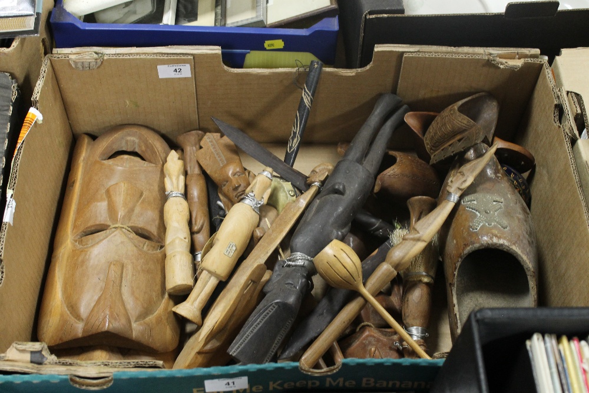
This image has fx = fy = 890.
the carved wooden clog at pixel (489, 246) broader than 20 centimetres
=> No.
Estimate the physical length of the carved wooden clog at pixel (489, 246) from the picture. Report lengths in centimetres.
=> 26.8 centimetres end to end.
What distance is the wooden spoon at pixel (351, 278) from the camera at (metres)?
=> 1.123 metres.
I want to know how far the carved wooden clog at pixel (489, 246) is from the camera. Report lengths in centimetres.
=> The carved wooden clog at pixel (489, 246) sits about 119.0 centimetres away.
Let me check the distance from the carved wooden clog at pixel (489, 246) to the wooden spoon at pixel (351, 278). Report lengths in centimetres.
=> I get 20.3 centimetres.
